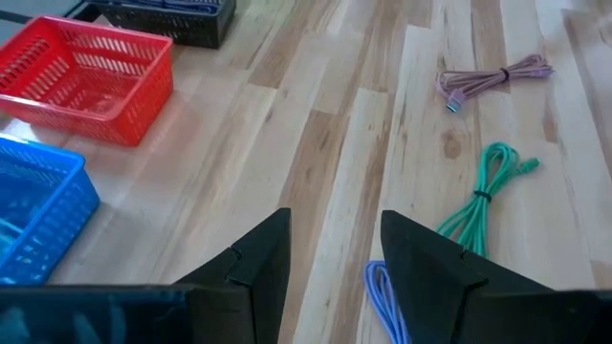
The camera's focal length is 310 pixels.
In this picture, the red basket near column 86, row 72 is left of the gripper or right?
left
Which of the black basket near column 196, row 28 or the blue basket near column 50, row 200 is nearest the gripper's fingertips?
the blue basket
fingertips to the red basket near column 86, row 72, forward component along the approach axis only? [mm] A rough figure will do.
275 millimetres
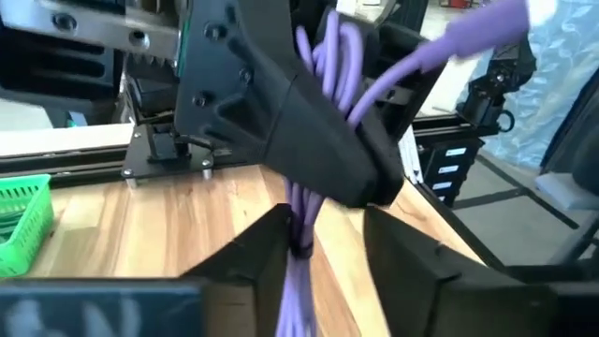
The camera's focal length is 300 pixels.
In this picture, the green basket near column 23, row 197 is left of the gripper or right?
left
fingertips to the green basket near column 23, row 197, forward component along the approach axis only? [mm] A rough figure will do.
230 millimetres
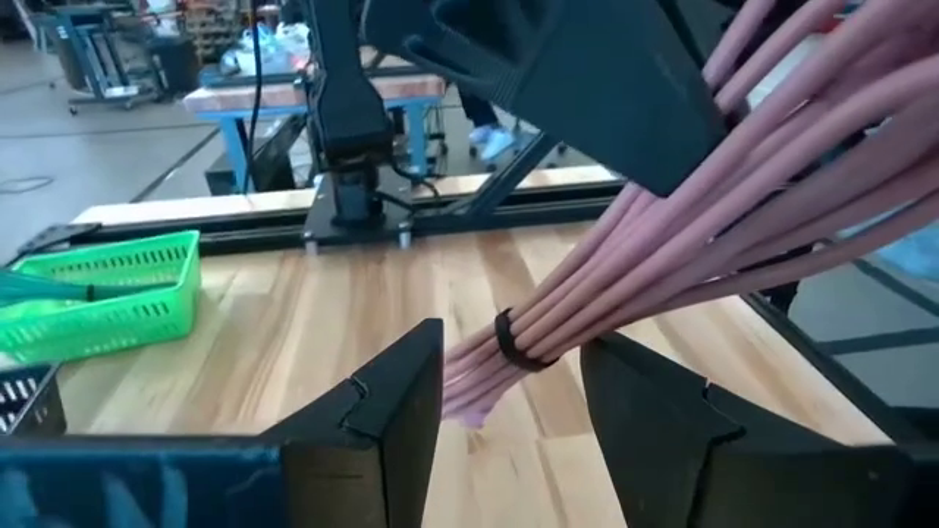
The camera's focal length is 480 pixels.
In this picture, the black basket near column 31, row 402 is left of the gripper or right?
left
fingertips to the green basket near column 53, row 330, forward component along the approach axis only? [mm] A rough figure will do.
238 millimetres
